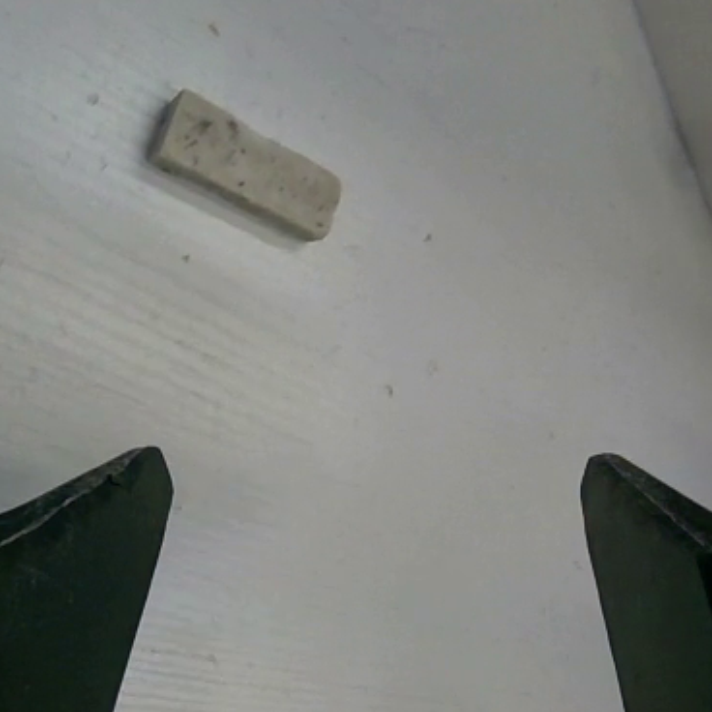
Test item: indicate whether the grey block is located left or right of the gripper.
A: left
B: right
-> A
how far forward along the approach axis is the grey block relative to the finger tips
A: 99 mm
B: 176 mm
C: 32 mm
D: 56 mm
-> A
